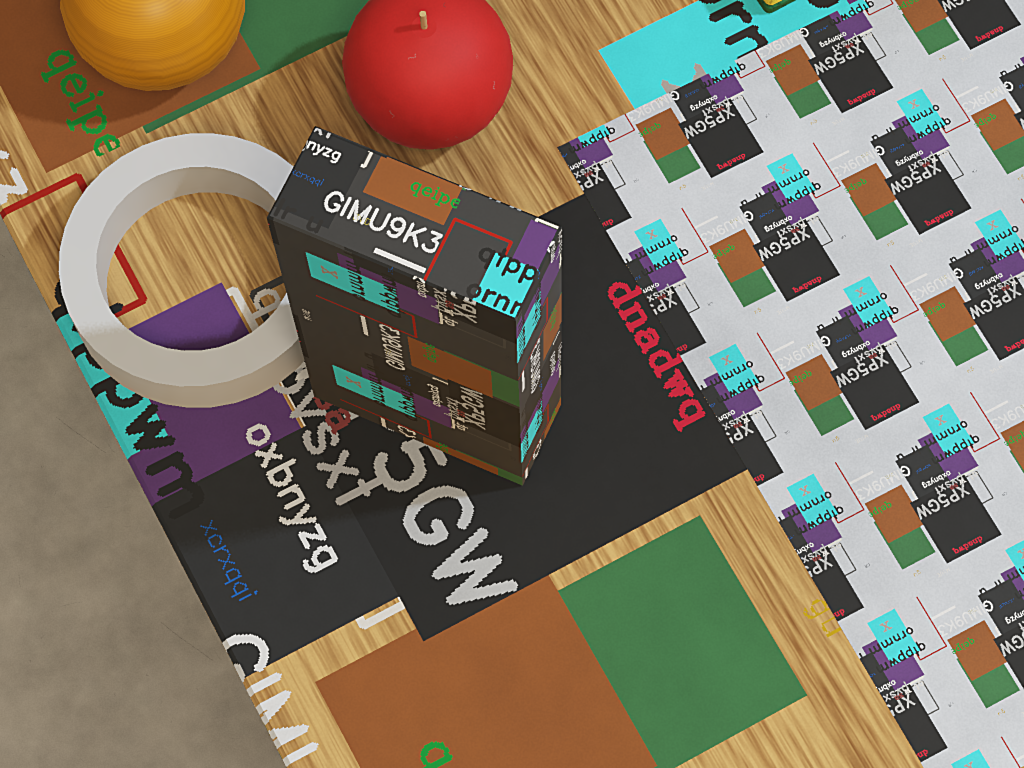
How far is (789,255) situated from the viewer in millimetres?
987

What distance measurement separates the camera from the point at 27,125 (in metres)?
1.01

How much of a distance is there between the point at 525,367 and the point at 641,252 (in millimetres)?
152

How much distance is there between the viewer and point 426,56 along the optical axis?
953 millimetres

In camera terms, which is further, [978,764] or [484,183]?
[484,183]

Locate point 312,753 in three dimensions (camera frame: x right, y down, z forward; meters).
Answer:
(-0.073, 0.134, 0.923)

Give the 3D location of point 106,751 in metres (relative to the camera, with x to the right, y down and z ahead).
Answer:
(-0.301, 0.273, 1.884)

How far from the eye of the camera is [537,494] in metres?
0.95

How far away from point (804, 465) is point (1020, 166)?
15.2 centimetres

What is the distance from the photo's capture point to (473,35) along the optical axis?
959 millimetres

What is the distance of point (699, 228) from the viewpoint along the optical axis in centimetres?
99.1

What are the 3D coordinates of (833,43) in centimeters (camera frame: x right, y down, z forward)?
(12.9, -13.7, 101.8)

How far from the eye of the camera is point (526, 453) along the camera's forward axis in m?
0.93

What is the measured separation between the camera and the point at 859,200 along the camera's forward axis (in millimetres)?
994

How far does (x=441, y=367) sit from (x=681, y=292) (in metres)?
0.15

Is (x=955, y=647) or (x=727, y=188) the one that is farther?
(x=727, y=188)

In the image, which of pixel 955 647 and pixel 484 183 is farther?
pixel 484 183

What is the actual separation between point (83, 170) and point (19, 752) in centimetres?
97.1

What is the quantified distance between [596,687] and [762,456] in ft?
0.36

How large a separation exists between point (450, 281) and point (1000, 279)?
0.28 meters

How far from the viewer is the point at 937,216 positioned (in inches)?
39.03
